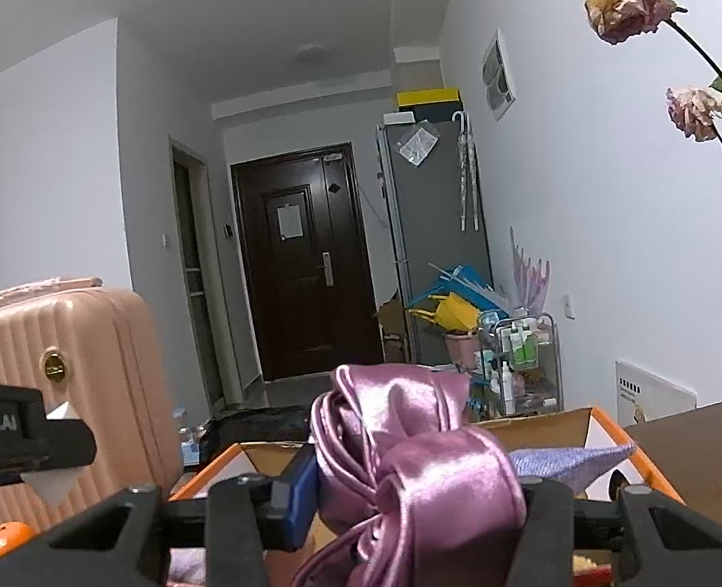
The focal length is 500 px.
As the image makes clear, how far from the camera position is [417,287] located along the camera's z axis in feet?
9.49

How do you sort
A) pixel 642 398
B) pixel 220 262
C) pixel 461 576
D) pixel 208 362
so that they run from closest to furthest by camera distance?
pixel 461 576 < pixel 642 398 < pixel 208 362 < pixel 220 262

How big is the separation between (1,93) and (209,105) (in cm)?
206.1

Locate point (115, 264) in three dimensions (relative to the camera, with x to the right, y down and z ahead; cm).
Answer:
(-131.2, -17.4, 246.6)

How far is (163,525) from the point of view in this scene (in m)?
0.08

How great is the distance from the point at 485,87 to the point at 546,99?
79.5cm

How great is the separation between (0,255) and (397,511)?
127.64 inches

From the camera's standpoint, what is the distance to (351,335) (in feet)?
15.35

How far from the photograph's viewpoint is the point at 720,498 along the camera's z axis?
0.960 feet

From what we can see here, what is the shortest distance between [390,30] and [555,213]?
7.926 feet

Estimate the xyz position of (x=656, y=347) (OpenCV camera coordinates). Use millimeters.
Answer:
(727, 121, 1085)

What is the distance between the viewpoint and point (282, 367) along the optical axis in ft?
15.42

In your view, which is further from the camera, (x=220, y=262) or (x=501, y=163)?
(x=220, y=262)

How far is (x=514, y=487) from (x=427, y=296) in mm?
2650

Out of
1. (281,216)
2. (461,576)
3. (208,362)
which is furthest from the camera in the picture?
(281,216)

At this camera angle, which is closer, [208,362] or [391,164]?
[391,164]

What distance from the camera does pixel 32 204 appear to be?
2.45 m

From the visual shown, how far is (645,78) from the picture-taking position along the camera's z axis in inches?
36.64

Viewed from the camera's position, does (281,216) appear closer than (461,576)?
No

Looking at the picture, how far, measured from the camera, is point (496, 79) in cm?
203.3

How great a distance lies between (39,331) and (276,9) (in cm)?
310.2

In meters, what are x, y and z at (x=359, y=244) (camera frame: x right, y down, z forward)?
(-0.011, -0.450, 4.626)

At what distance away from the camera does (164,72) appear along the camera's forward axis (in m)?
3.18
